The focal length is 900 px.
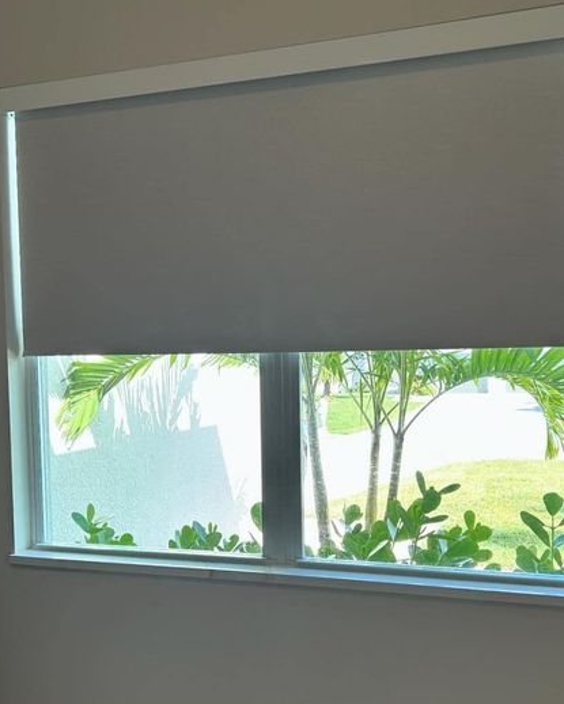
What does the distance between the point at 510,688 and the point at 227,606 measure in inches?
32.3

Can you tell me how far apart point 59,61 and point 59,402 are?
1.03 meters

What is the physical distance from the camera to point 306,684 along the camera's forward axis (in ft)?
8.16

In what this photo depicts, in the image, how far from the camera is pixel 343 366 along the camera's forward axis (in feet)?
8.33

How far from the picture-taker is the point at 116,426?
110 inches

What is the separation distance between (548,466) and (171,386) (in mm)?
1117

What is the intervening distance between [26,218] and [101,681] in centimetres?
145

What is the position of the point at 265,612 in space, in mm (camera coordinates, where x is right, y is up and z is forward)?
(-47, -749, 2537)

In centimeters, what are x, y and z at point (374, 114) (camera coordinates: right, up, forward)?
(24, 62, 241)

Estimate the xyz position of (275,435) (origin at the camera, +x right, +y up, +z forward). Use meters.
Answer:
(-0.02, -0.24, 2.59)

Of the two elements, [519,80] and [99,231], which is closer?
[519,80]

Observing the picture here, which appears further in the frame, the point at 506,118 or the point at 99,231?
the point at 99,231

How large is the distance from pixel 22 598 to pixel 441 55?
2.03 meters

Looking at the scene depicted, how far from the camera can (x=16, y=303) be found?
112 inches

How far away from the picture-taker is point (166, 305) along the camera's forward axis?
8.63ft

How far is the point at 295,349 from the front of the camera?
2.50 m

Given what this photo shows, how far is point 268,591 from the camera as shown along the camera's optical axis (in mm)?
2536

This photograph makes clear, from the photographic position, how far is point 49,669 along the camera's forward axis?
9.13ft

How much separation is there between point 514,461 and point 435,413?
0.25 m

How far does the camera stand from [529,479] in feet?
7.77
